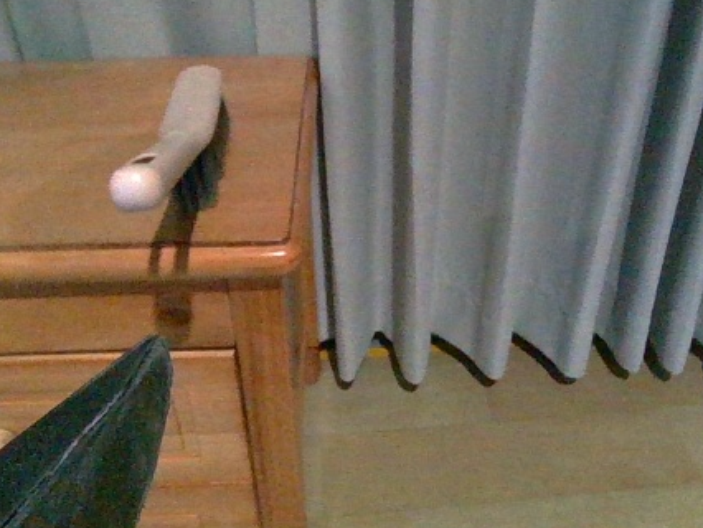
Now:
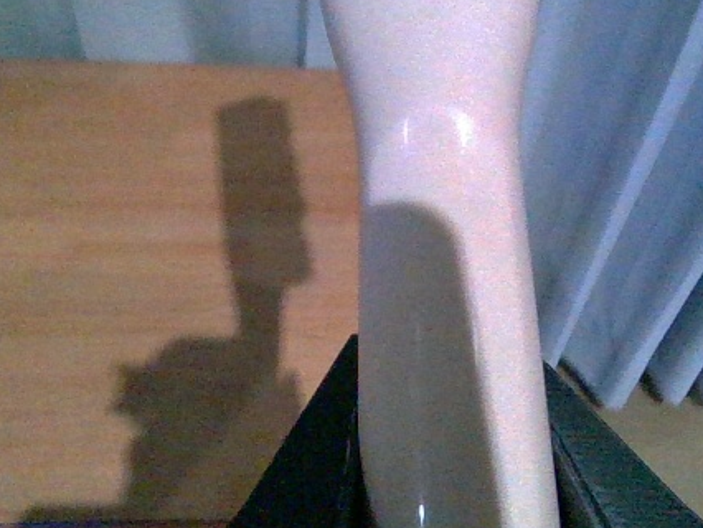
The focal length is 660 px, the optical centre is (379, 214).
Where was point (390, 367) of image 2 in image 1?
moved
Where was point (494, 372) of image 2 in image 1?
moved
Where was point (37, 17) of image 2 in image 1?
[55, 29]
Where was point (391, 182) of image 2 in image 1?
moved
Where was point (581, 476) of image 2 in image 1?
on the gripper
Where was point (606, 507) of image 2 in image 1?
on the gripper
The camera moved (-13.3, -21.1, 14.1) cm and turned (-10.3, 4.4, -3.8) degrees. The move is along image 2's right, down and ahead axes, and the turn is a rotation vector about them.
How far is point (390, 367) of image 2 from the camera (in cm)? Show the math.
Match in image 1: it moved, so can't triangulate
Depth ≈ 7.5 cm
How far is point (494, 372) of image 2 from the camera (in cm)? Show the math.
Match in image 1: it moved, so can't triangulate
Depth ≈ 7.4 cm
